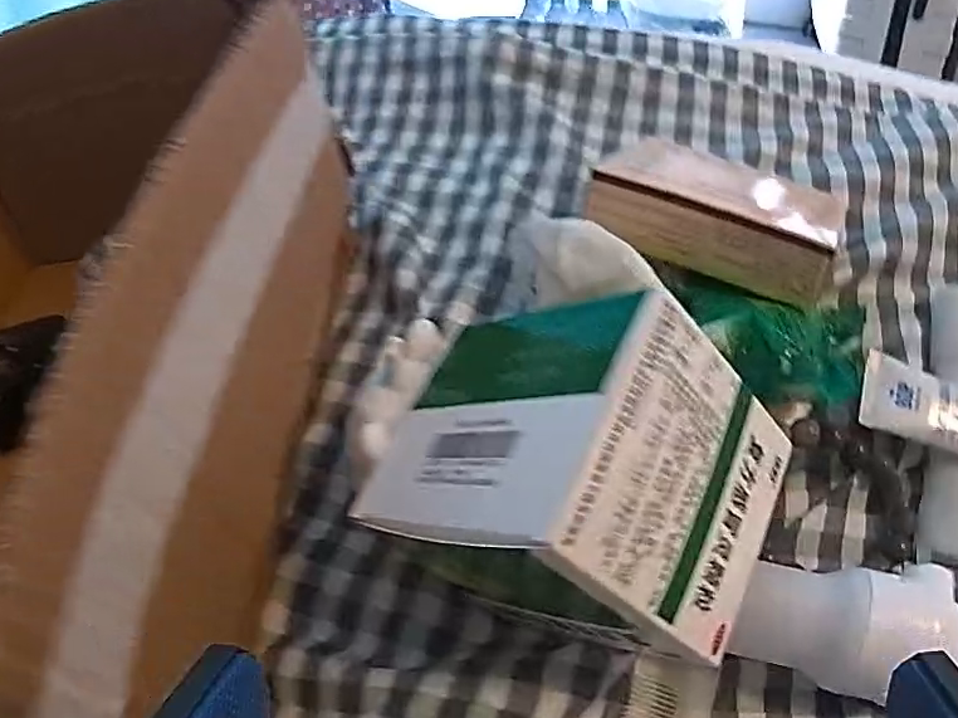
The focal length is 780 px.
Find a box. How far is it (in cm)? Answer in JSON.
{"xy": [589, 441], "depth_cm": 18.0}
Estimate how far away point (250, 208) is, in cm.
22.1
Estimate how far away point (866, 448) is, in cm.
28.5
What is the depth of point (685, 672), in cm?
25.4
